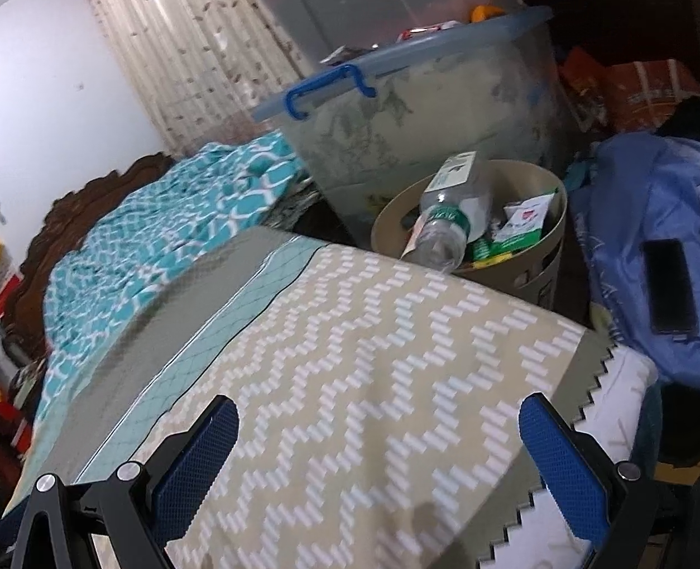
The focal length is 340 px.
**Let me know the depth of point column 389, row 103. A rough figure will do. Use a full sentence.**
From the viewpoint of this photo, point column 389, row 103 is 40 cm away.

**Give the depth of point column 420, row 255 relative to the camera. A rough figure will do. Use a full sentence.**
The range from the camera to point column 420, row 255 is 27 cm.

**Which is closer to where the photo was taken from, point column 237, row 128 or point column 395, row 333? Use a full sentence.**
Checking point column 237, row 128 against point column 395, row 333, the one with less depth is point column 395, row 333.

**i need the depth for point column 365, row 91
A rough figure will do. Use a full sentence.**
The distance from the camera to point column 365, row 91 comes out to 37 cm.

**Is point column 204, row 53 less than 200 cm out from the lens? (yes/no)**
Yes

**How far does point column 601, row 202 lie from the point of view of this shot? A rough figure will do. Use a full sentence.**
Looking through the camera, point column 601, row 202 is about 46 cm away.

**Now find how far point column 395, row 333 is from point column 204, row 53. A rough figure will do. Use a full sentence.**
As the crow flies, point column 204, row 53 to point column 395, row 333 is 175 cm.

